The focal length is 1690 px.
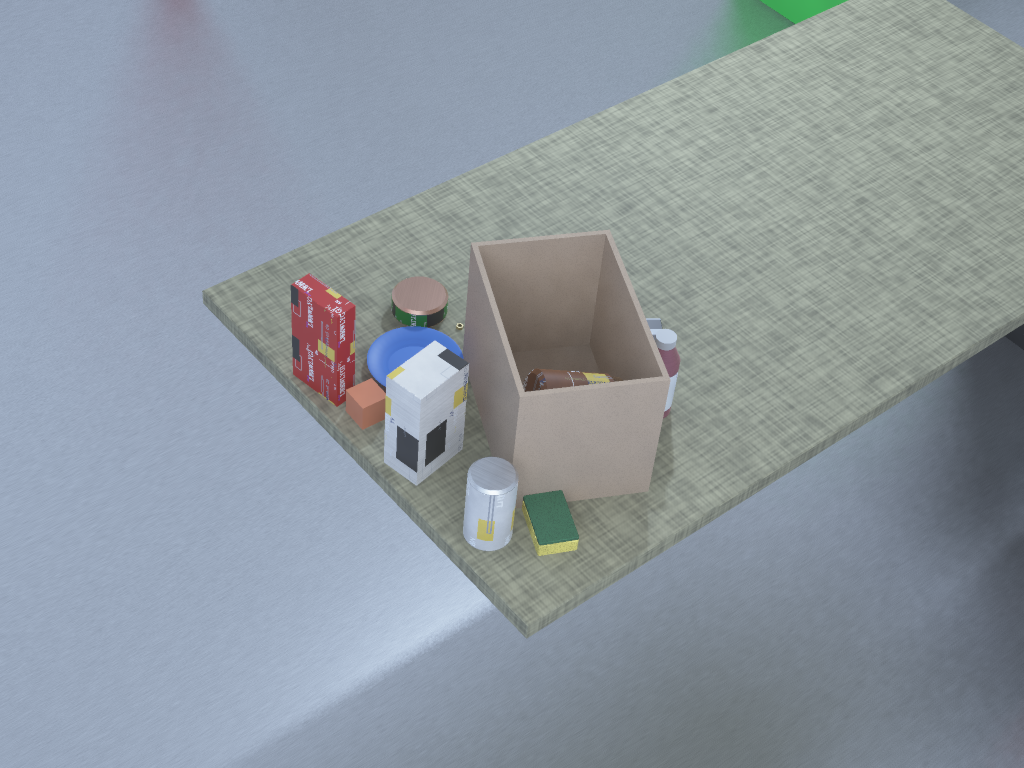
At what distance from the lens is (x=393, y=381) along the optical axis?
2.216 m

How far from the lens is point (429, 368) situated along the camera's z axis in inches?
87.99

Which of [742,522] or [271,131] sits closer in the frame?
[742,522]

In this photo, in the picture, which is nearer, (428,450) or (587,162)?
(428,450)

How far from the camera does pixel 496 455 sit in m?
2.333

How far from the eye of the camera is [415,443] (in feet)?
7.415

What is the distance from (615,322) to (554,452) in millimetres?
245

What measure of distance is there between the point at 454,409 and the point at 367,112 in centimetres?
230.0

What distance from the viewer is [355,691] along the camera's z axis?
125.34 inches

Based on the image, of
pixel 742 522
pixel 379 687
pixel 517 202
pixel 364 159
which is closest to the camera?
pixel 517 202

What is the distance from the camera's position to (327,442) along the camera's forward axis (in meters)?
3.618

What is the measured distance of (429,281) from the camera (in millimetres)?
2557

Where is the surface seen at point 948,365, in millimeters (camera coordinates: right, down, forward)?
(665, -28, 2580)

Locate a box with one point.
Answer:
(323,338)

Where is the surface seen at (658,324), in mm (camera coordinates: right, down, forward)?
(212, -86, 2455)

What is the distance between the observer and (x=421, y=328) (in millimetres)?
2513

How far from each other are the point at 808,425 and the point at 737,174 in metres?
0.577

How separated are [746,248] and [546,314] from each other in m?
0.428

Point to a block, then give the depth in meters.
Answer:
[366, 403], 2.359 meters
